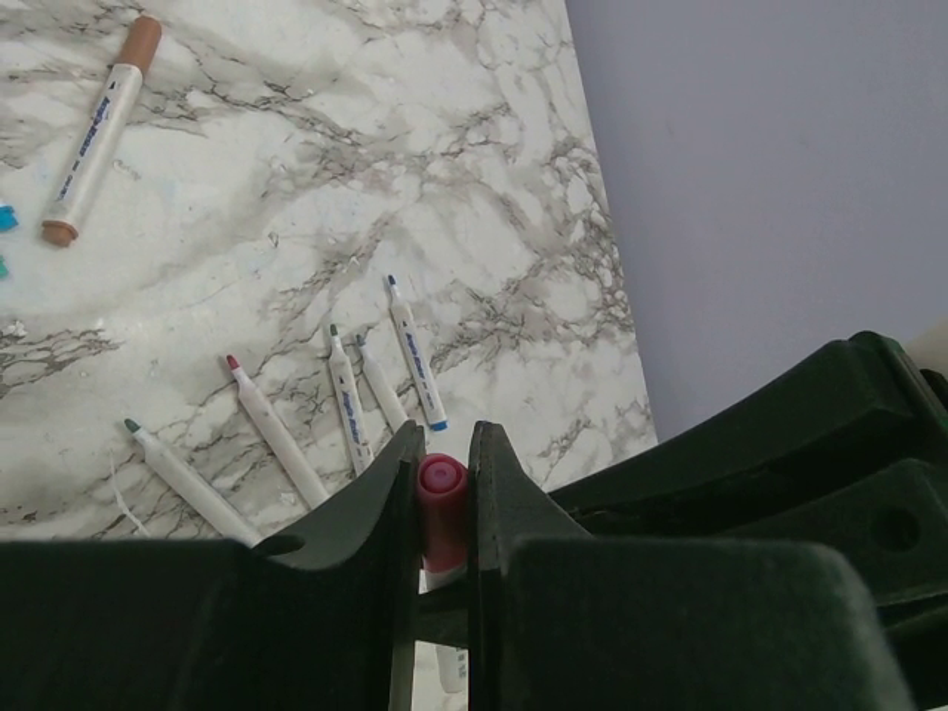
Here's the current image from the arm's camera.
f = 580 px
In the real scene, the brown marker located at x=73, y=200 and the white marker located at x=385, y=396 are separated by 7.6 inches, point to point.
